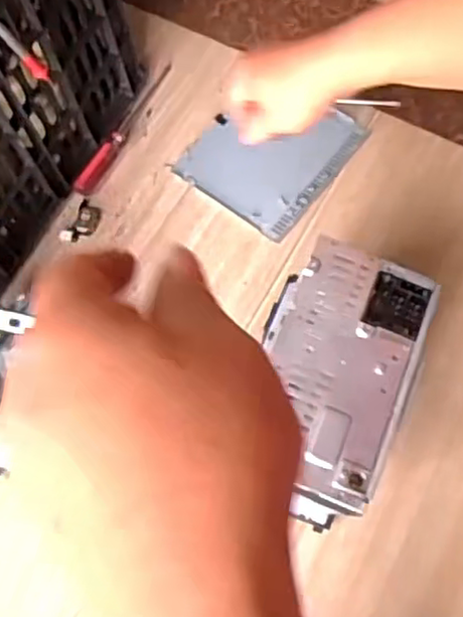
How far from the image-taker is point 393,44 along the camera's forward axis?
0.41m

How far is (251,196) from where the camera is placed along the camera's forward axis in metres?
0.75

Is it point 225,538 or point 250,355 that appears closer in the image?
point 225,538

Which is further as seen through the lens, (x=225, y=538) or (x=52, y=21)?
(x=52, y=21)

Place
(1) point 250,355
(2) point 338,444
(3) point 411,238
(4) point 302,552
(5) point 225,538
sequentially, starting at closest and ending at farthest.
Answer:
(5) point 225,538, (1) point 250,355, (2) point 338,444, (4) point 302,552, (3) point 411,238

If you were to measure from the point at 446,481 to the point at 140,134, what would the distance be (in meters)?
0.51

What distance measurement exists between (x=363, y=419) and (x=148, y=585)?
13.67 inches

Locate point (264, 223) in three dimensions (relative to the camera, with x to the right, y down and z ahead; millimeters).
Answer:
(37, -94, 738)

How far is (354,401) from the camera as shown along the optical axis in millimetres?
471

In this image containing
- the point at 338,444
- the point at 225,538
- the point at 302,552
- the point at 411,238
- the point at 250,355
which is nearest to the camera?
the point at 225,538

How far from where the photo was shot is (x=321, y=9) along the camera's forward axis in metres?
0.83

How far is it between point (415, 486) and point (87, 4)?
55.9cm

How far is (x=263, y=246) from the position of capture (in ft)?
2.38

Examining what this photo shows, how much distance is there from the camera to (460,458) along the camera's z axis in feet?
2.10

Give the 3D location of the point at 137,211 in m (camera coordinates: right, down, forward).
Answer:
(-0.104, -0.109, 0.758)

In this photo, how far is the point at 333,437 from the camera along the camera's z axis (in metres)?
0.46

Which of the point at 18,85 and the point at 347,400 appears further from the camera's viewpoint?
the point at 18,85

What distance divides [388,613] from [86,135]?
0.58 meters

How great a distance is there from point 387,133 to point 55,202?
38.2 centimetres

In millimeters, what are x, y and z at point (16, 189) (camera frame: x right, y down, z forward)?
(-217, -122, 697)

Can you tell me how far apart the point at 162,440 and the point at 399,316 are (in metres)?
0.37

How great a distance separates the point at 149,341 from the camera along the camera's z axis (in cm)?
17.2

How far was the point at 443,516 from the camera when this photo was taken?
2.057 feet
